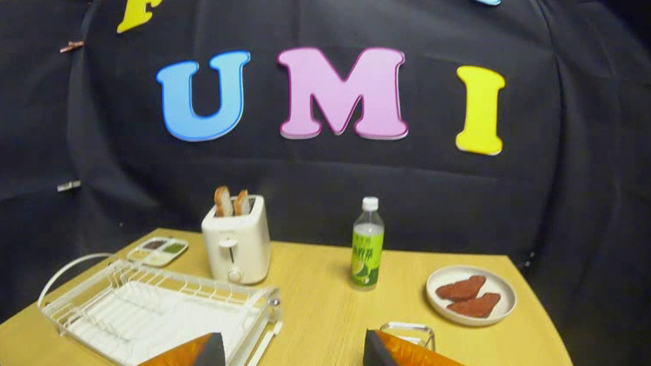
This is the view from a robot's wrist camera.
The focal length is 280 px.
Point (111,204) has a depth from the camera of 86 cm.
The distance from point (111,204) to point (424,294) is 109 cm.
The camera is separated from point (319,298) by 52 cm.
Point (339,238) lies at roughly 83 cm from the camera.
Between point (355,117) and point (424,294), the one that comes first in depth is point (424,294).
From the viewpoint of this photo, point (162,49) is 71 cm away.
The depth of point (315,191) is 80 cm.
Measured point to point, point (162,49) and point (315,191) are 73 cm apart.
